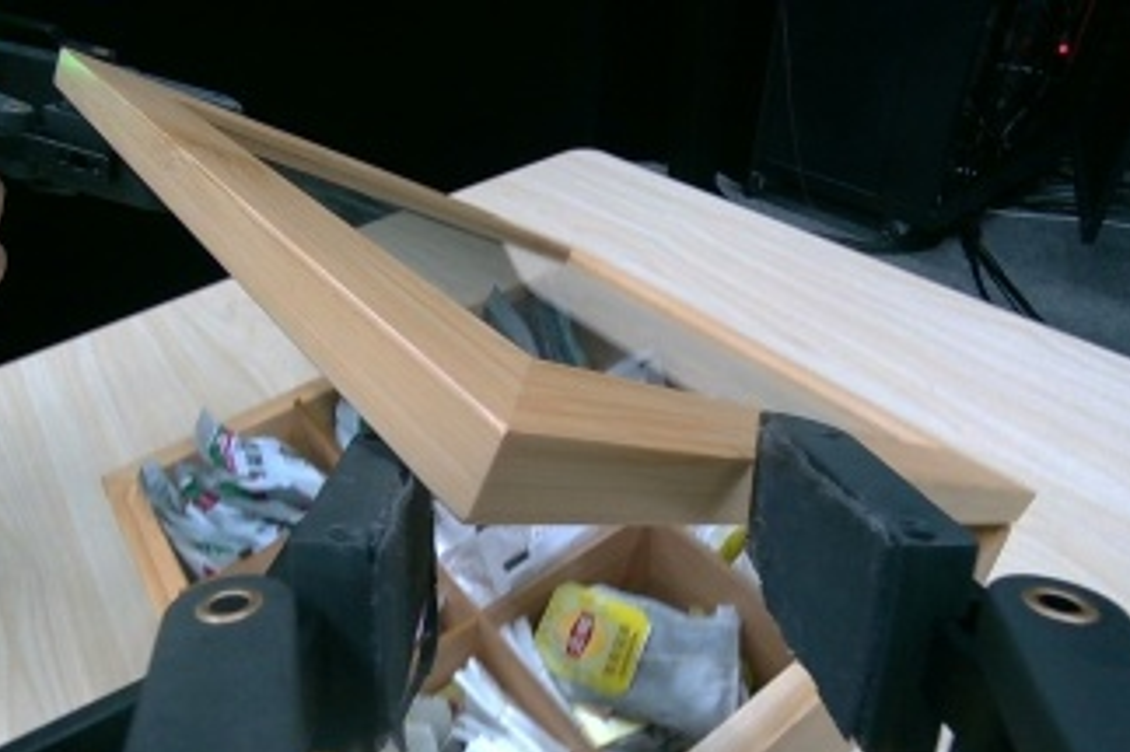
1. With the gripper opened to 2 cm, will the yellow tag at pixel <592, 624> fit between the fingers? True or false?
False.
